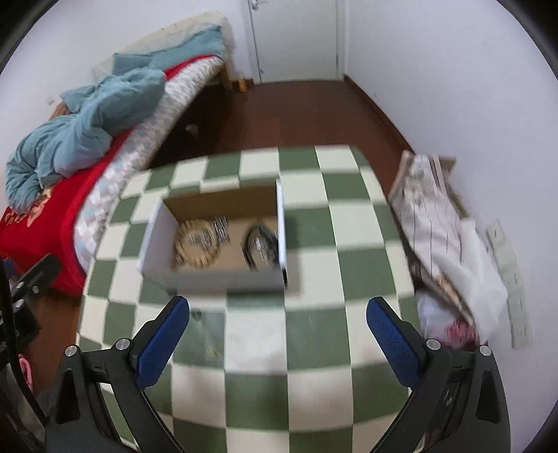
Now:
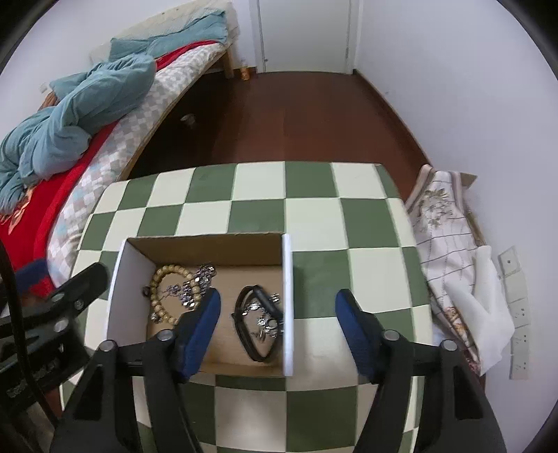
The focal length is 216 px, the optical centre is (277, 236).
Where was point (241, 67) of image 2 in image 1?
[238, 79]
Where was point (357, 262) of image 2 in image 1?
[336, 214]
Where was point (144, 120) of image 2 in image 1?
[158, 126]
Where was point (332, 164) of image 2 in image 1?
[314, 147]
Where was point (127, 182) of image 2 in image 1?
[150, 171]
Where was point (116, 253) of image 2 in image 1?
[143, 223]
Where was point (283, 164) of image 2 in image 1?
[277, 151]
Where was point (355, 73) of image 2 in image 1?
[346, 79]
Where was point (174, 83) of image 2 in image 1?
[181, 95]
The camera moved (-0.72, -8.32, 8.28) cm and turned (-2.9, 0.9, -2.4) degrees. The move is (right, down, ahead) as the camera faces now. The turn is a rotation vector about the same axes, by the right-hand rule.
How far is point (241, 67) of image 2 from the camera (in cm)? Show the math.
In image 1: (238, 79)
Lens distortion: too large to triangulate
Estimated depth ≈ 159.6 cm
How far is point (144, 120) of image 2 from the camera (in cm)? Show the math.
In image 1: (158, 126)
Lens distortion: too large to triangulate
Estimated depth ≈ 52.1 cm
